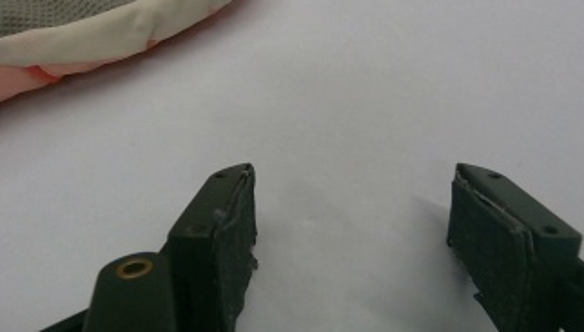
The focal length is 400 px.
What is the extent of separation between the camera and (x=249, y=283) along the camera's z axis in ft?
0.355

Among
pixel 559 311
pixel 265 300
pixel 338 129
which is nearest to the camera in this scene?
pixel 559 311

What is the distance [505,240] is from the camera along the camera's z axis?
0.068m

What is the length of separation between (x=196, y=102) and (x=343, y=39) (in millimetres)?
60

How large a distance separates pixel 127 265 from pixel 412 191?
0.083 meters

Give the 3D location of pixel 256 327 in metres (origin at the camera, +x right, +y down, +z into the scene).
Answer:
(-0.009, 0.042, 0.103)

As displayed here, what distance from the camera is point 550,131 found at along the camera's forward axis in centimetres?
12.6

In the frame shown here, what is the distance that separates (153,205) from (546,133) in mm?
129

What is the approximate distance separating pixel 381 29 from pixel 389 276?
96 millimetres

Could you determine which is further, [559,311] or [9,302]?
[9,302]

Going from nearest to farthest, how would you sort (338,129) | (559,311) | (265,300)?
(559,311)
(265,300)
(338,129)

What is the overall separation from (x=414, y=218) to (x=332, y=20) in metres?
0.087

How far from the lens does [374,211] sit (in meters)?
0.116

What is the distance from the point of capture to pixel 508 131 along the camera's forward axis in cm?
12.7

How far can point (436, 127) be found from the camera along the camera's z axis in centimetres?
12.9

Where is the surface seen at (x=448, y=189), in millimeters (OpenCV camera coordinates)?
(48, 7, 118)

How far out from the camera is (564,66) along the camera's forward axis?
0.139 metres

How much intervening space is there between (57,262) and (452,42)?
15.1 cm

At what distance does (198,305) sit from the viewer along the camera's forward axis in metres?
0.068

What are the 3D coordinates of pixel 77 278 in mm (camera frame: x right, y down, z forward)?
(-59, 31, 112)

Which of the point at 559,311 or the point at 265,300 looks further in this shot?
the point at 265,300

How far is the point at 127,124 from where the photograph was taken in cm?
13.7

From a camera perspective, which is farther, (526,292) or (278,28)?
(278,28)
